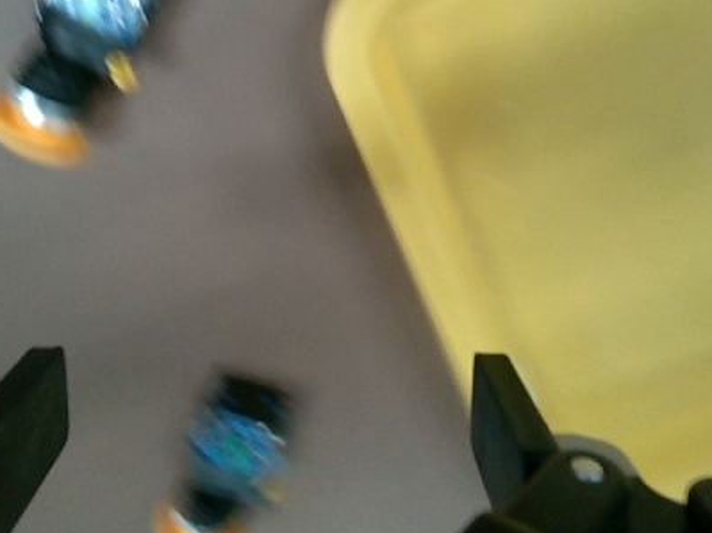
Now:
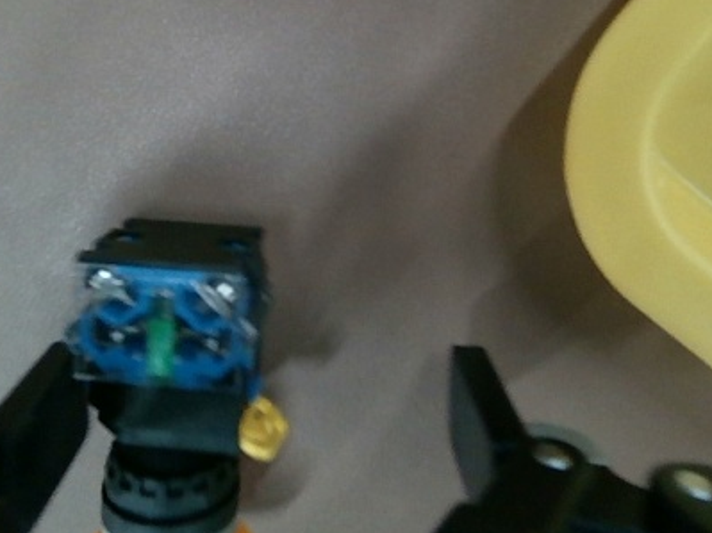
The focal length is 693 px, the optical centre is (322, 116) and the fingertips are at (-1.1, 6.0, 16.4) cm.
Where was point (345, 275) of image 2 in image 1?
[201, 29]
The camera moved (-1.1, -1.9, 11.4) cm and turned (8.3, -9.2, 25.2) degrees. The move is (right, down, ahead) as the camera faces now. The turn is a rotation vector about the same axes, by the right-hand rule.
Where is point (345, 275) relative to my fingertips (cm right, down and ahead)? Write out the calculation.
In image 1: (201, 29)
Lens distortion: small
With the camera's turn undone = (201, 29) rotated by (-8.3, 9.2, -25.2) degrees = (307, 162)
Parallax in y = 162 − 275 = -113 px
Pixels from centre = 162 − 116 = 46 px
Depth = (focal length × move down − pixels from centre × move ahead) ÷ parallax = (693 × (-1.9) − 46 × 11.4) ÷ (-113) = (-1316.7 − 524.4) ÷ (-113) = -1841.1 ÷ (-113) = 16.3 cm
Right of the camera = (x − centre x) × depth ÷ focal length = (345 − 322) × 16.3 ÷ 693 = 0.5 cm
Down from the camera = (y − centre y) × depth ÷ focal length = (275 − 116) × 16.3 ÷ 693 = 3.7 cm
Offset = (right, down, depth) − fingertips = (0.5, 3.7, 16.3) − (-1.1, 6.0, 16.4) = (1.6, -2.3, -0.1) cm
Is that point where the fingertips would close? no
